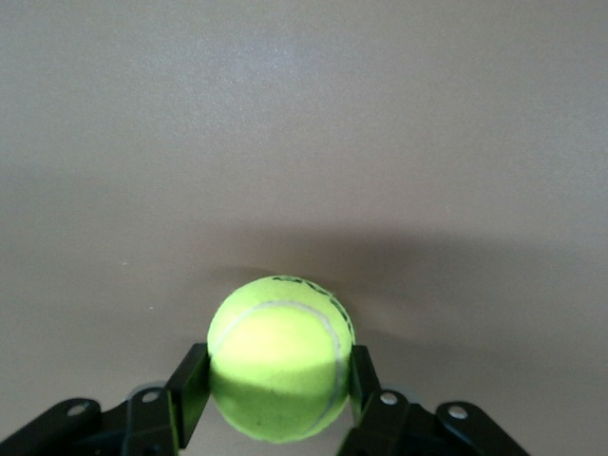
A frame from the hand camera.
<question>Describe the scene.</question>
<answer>A black two-fingered gripper reaches in from the bottom of the view, with a yellow-green tennis ball between its fingers. Behind it is a plain grey surface with a soft shadow, and nothing else is around.</answer>
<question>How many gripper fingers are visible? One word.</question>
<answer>Two</answer>
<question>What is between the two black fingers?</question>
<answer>A tennis ball</answer>
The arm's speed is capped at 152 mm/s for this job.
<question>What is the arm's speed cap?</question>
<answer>152 mm/s</answer>
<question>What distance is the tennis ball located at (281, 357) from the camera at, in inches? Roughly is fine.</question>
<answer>5 inches from the camera.</answer>
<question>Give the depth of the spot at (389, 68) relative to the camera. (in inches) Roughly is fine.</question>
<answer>Somewhere near 6 inches.</answer>
